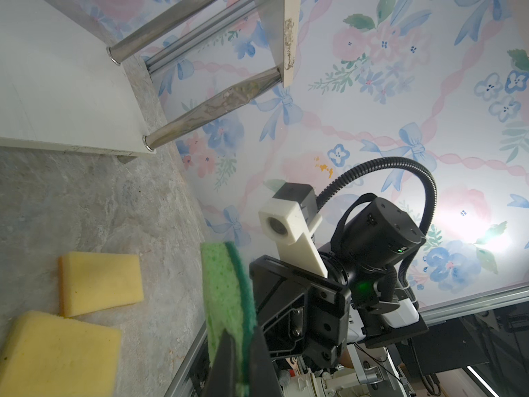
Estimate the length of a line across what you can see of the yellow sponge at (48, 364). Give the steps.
Actual span ~ 11.6 cm
Endpoints: (0, 357), (115, 374)
Span in pixels = sqrt((115 - 0)**2 + (374 - 357)**2) = 116 px
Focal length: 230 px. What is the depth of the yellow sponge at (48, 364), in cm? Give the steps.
Distance from the camera = focal length * actual span / span in pixels = 230 * 11.6 / 116 = 23.0 cm
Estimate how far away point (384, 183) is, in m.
0.678
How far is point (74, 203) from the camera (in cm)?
32.7
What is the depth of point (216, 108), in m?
0.406
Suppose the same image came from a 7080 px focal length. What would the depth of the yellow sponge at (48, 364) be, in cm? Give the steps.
Distance from the camera = focal length * actual span / span in pixels = 7080 * 11.6 / 116 = 708.0 cm
